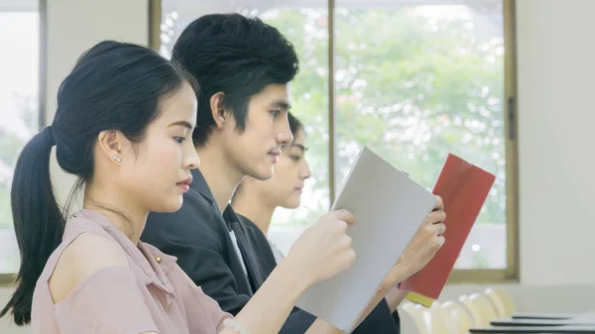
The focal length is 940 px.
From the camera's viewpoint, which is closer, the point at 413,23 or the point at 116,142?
the point at 116,142

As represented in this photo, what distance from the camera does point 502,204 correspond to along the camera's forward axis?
552cm

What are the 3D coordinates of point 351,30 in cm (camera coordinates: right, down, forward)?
(32, -80, 554)

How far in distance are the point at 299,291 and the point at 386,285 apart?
0.52 m

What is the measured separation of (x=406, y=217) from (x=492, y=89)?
4.13m

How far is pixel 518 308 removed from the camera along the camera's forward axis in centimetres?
539

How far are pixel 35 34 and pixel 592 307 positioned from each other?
3.55 m

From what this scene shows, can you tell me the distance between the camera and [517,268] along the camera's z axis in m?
5.48

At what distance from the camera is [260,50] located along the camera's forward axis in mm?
2061

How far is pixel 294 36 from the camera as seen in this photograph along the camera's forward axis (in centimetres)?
550

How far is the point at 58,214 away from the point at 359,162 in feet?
1.54

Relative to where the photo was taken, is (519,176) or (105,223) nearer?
(105,223)

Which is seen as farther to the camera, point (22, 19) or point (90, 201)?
point (22, 19)

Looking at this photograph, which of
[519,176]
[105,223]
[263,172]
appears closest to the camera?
[105,223]

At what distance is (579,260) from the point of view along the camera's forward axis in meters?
5.40

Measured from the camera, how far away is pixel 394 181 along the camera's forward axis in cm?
153

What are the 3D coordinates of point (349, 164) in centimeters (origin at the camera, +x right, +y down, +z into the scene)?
(31, -2, 557)

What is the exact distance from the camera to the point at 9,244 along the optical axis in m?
5.48

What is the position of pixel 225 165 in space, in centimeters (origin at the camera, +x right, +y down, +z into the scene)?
(-16, 0, 205)

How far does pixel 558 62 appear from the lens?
17.8ft

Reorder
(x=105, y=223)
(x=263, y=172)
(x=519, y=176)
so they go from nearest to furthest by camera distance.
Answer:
(x=105, y=223)
(x=263, y=172)
(x=519, y=176)

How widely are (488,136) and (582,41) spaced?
755 millimetres

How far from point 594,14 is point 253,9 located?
1.96 m
